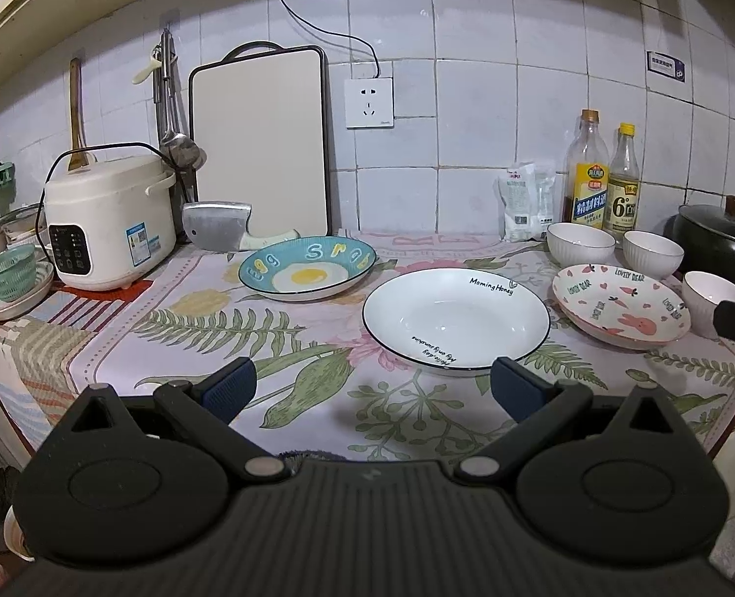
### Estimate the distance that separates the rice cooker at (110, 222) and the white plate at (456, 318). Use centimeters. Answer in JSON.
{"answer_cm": 53.5}

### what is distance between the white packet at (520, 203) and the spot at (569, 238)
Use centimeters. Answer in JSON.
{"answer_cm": 11.2}

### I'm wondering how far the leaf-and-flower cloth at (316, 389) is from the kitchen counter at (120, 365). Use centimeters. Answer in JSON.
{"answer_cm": 24.9}

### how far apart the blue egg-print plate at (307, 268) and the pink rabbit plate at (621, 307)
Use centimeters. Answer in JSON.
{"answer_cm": 46.5}

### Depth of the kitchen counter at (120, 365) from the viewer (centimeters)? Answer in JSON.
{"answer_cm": 36.3}

